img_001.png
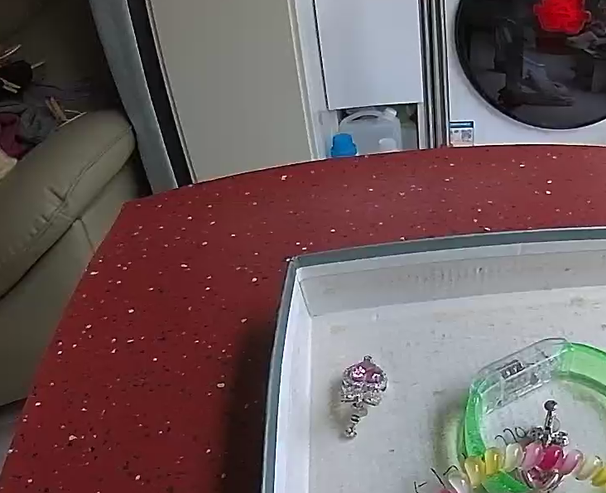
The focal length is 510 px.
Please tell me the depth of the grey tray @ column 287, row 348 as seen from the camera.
7.6in

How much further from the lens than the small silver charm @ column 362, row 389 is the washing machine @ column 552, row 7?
31.1in

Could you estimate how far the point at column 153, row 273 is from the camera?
12.7in

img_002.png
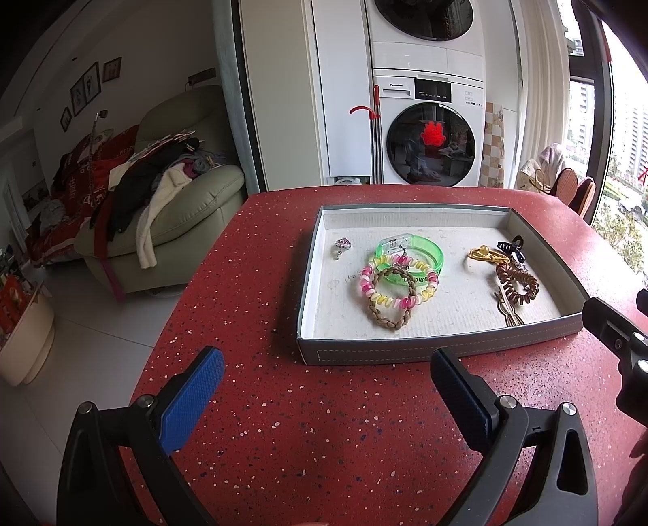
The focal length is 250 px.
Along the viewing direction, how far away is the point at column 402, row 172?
47.0in

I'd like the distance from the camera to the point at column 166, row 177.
32.6in

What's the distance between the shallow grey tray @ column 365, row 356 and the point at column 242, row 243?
10.0in

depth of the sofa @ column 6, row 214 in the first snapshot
28.9in

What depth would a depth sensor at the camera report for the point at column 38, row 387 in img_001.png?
10.2in

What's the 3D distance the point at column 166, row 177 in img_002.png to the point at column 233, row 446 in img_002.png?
41.9in

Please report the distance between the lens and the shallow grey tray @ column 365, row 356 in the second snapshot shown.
6.7in

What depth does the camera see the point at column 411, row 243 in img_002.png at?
10.9in

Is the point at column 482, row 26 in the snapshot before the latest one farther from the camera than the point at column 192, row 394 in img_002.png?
yes

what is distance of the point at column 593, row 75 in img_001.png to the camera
41.3in

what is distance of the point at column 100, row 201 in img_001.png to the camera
34.7in

